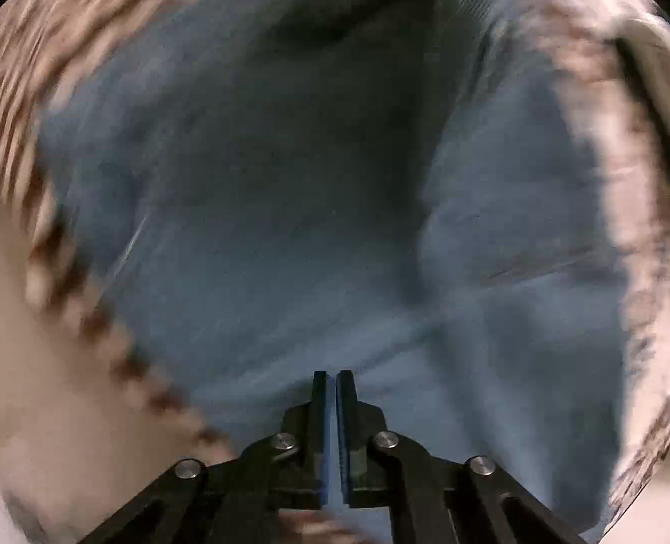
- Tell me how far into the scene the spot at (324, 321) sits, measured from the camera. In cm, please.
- 11.3 centimeters from the camera.
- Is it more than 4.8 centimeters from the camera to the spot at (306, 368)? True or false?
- True
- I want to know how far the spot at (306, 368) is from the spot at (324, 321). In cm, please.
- 2.0 centimeters
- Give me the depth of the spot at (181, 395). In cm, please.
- Roughly 11.4 centimeters.
